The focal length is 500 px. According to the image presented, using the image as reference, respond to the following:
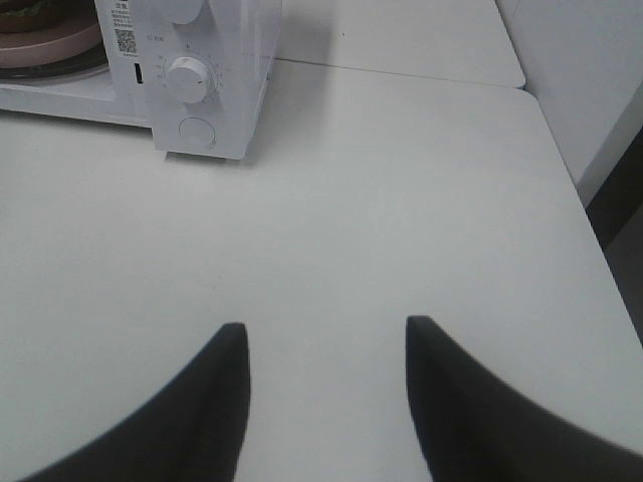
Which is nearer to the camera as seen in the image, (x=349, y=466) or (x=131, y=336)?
(x=349, y=466)

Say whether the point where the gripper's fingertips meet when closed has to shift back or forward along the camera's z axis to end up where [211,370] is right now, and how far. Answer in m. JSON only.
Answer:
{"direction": "back", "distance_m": 0.028}

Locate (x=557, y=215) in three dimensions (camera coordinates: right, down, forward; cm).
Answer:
(24.3, -0.8, 52.3)

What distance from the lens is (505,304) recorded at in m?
0.439

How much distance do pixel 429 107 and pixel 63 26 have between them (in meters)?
0.428

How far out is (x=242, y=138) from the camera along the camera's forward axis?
49.6 centimetres

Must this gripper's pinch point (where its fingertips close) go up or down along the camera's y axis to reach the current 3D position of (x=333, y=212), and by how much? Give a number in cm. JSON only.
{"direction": "up", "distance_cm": 4.2}

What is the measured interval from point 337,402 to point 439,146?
0.335 m

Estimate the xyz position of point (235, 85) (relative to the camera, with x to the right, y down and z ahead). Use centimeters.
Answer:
(-7.7, -12.4, 45.3)

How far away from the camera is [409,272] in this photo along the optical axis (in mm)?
454

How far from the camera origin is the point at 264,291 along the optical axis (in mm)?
425

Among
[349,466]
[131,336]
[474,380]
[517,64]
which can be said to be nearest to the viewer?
[474,380]

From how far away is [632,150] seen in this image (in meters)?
0.531

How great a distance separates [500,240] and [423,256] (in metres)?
0.084

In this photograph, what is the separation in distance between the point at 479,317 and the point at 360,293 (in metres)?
0.102

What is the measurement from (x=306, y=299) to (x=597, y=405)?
23.6 centimetres

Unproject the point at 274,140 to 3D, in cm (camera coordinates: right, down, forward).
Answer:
(-5.3, -9.4, 56.6)

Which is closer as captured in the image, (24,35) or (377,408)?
(377,408)

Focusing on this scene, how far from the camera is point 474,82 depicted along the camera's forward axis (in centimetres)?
69.0

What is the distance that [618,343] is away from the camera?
0.422 m

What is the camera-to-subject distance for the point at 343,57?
27.58 inches

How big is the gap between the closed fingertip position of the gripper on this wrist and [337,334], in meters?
0.289

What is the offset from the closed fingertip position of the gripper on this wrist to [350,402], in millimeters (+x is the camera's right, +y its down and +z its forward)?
(20, 99, 246)

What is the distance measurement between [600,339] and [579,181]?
0.691ft

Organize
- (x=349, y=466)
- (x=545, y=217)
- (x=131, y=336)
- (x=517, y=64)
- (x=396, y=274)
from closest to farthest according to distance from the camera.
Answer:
(x=349, y=466) → (x=131, y=336) → (x=396, y=274) → (x=545, y=217) → (x=517, y=64)

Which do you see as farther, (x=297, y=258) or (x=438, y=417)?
(x=297, y=258)

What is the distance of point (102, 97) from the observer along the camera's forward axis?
52.9cm
